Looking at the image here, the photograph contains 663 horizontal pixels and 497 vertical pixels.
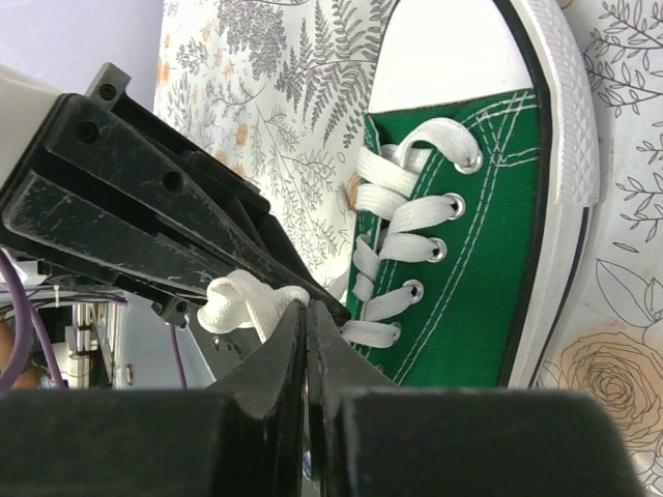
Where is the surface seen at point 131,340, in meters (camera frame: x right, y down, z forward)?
(-0.356, 0.163, 0.774)

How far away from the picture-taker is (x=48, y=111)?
6.17 inches

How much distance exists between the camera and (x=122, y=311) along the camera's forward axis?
82.2cm

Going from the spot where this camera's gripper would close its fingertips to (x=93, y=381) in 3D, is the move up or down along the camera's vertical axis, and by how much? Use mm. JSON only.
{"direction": "down", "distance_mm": 379}

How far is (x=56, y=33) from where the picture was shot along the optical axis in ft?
1.925

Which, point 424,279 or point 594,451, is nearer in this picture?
point 594,451

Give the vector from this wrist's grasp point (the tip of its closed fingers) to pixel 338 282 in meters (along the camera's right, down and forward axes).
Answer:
(0.012, 0.001, 0.129)

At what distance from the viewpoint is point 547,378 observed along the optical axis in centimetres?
17.6

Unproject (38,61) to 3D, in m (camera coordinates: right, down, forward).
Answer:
(-0.401, -0.256, 0.591)

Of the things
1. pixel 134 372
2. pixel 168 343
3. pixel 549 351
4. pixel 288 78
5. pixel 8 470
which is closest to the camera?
pixel 8 470

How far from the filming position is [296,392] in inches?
2.90

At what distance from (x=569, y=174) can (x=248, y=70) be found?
0.294 metres

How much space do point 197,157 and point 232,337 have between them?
24.3 cm

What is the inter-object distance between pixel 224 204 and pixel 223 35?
0.905 feet

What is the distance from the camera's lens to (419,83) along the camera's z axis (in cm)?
16.7

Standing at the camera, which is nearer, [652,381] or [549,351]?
[652,381]

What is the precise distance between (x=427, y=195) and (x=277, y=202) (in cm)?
19.1

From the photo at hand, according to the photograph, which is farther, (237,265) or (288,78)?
(288,78)

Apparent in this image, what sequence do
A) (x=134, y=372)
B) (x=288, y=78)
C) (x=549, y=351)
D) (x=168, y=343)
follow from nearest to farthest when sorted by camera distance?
(x=549, y=351)
(x=288, y=78)
(x=168, y=343)
(x=134, y=372)

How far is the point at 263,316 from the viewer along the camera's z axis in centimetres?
14.2

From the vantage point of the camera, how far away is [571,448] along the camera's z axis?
0.032 meters

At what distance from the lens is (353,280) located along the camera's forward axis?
17.8cm

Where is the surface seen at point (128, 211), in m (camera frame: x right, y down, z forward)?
(-0.077, -0.014, 0.166)

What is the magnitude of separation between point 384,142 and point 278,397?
136 millimetres

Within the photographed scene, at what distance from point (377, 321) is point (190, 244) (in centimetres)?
7.8

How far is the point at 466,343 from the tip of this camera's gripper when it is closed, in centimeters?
6.1

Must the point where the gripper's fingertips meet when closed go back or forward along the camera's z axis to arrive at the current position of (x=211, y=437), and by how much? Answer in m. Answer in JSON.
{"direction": "back", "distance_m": 0.117}
